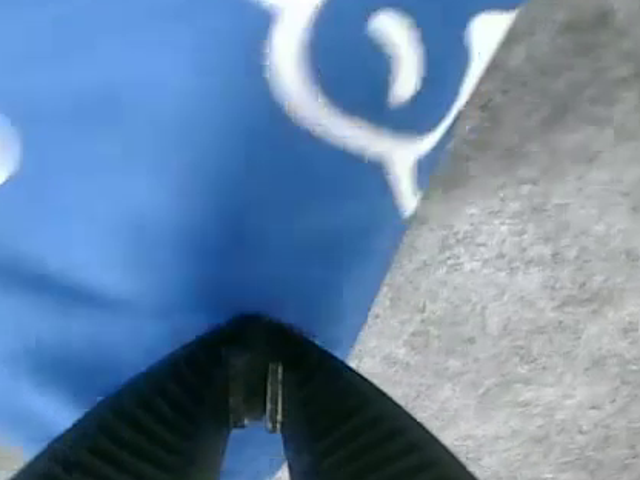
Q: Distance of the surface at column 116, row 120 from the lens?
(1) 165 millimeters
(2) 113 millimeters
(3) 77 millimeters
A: 2
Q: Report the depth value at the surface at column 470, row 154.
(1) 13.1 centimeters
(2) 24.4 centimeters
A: 1
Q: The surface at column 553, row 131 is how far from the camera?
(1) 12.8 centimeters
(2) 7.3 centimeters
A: 1
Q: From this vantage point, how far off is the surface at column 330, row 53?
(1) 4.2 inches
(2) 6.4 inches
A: 1
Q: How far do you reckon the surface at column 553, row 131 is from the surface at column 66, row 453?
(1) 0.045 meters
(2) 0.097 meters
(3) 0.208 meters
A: 2
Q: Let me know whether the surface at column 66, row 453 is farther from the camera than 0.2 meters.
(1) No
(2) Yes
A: 1
